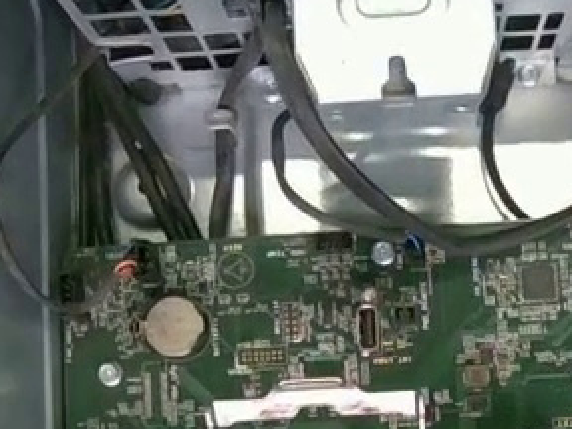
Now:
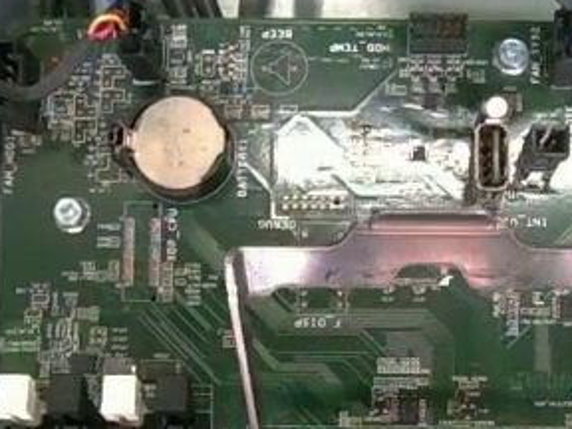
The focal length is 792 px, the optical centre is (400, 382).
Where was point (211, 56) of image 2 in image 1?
[191, 265]
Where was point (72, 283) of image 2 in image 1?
[113, 417]
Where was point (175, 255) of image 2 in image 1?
[177, 395]
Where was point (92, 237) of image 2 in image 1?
[124, 387]
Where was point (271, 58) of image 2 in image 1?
[230, 264]
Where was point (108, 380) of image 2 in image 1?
out of view
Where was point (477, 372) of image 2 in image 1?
out of view
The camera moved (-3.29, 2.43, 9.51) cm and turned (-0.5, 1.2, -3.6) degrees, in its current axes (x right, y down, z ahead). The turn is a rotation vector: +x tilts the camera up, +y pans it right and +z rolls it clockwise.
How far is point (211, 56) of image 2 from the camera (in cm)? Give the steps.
Match in image 1: (191, 265)
Lens distortion: small
Without the rotation = (191, 265) rotated by (0.5, -1.2, 3.6) degrees = (181, 244)
Shift in y = 244 − 56 = 188 px
Pixels from centre = 244 − 382 = -138 px
Depth = (focal length × move down − pixels from centre × move ahead) ÷ shift = (792 × 2.43 − (-138) × 9.51) ÷ 188 = (1924.56 − (-1312.38)) ÷ 188 = 3236.94 ÷ 188 = 17.2 cm
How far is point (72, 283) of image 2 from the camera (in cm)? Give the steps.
Match in image 1: (113, 417)
Lens distortion: small
Without the rotation = (113, 417) rotated by (0.5, -1.2, 3.6) degrees = (93, 392)
Shift in y = 392 − 283 = 109 px
Pixels from centre = 392 − 382 = 10 px
Depth = (focal length × move down − pixels from centre × move ahead) ÷ shift = (792 × 2.43 − 10 × 9.51) ÷ 109 = (1924.56 − 95.1) ÷ 109 = 1829.46 ÷ 109 = 16.8 cm
